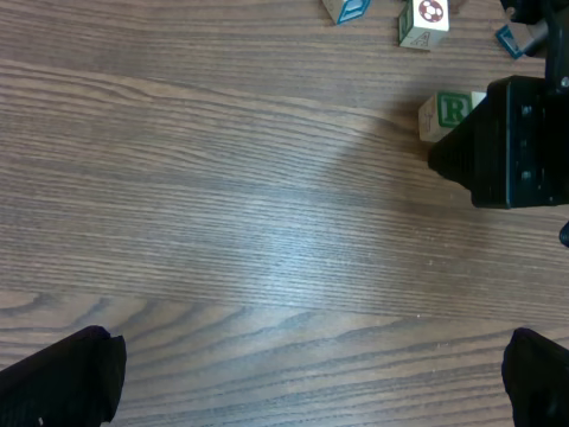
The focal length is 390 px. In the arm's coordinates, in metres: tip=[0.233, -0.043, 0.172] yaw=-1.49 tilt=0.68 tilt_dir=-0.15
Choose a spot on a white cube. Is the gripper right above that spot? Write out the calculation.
White cube: pixel (423, 18)
Going straight down, the gripper lands at: (251, 313)
Offset right in the picture ≈ 0.127 m
Offset up in the picture ≈ 0.230 m
Picture right, in the arm's axes = (cos(yaw), sin(yaw)) = (cos(-1.49), sin(-1.49)) = (0.081, -0.997)
Picture up, in the arm's axes = (-sin(yaw), cos(yaw)) = (0.997, 0.081)
Move = offset right × picture right + offset up × picture up = 0.127 × (0.081, -0.997) + 0.230 × (0.997, 0.081) = (0.240, -0.108) m
Goal = tip + move = (0.233, -0.043) + (0.240, -0.108) = (0.473, -0.151) m
Distance to move = √(0.240² + (-0.108)²) = 0.263 m
Lined up (within 0.02 m)? 0.263 ≥ 0.02, so no
